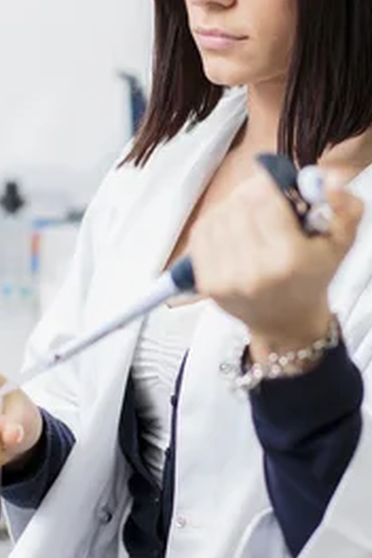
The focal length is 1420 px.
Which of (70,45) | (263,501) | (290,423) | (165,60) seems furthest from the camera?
(70,45)

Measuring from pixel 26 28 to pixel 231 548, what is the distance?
1.14m

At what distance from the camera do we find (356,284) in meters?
1.03

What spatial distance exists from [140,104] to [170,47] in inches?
25.4

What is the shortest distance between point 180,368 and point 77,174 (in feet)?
3.11

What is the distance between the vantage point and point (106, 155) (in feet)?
6.76

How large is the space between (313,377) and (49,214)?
3.95 feet

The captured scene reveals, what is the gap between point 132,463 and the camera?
4.04 ft

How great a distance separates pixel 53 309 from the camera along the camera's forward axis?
1.35 meters

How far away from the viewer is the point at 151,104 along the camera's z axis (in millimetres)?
1288

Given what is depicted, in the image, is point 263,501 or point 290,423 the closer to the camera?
point 290,423

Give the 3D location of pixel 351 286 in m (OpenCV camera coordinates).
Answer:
(0.12, 0.01, 1.03)

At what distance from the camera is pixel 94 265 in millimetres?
1338

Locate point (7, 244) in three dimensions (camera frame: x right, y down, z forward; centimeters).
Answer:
(-24, -5, 189)

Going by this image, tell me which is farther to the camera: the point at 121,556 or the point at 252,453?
the point at 121,556

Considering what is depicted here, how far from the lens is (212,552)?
42.1 inches

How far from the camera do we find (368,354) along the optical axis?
3.30 feet

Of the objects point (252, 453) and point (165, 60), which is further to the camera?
point (165, 60)

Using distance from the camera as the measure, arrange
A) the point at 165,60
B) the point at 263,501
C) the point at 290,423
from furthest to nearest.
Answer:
the point at 165,60 → the point at 263,501 → the point at 290,423

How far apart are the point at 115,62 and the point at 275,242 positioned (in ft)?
4.21

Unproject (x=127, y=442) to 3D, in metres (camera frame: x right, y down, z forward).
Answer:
(-0.05, 0.14, 1.23)

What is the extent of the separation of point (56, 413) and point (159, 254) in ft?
0.57

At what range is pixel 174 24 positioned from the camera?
1.24m
